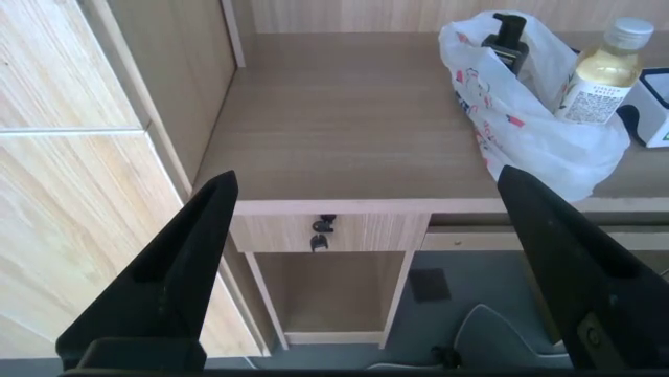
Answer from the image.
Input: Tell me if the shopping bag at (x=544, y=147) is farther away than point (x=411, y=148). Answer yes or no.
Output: no
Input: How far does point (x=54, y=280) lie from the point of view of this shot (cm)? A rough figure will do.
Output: About 59 cm.
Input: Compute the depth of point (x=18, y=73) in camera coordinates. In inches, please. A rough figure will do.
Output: That's 12 in.
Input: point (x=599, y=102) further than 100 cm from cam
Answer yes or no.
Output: no
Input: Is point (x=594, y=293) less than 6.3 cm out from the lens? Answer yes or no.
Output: no
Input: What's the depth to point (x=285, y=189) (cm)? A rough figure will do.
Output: It's 45 cm away.
